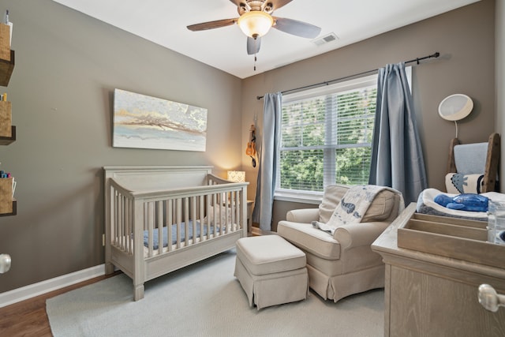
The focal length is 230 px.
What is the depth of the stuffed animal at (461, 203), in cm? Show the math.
Opposite edges: (433, 199), (488, 203)
Real span ≈ 23.5 cm
Apparent span = √((488 − 433)² + (203 − 199)²) = 55 px
Depth = focal length × real span ÷ apparent span = 230 × 23.5 ÷ 55 = 98.3 cm
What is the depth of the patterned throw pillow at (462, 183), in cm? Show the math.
Opposite edges: (444, 183), (482, 184)
Real span ≈ 30.4 cm
Apparent span = √((482 − 444)² + (184 − 183)²) = 38 px
Depth = focal length × real span ÷ apparent span = 230 × 30.4 ÷ 38 = 184.0 cm
